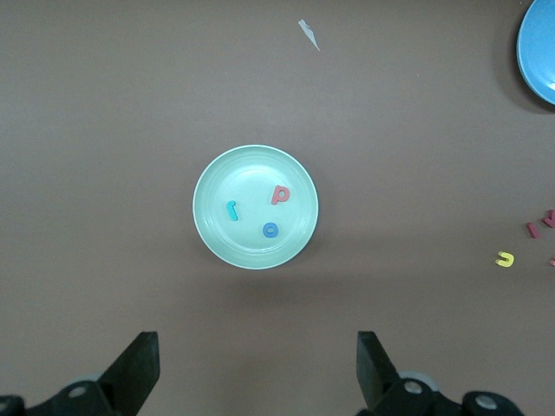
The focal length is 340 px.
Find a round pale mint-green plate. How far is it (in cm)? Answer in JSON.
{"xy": [245, 173], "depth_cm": 54.2}
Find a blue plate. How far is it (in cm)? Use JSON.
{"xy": [536, 35], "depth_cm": 50.9}
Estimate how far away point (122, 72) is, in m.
0.525
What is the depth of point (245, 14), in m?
0.513
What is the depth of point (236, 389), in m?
0.595
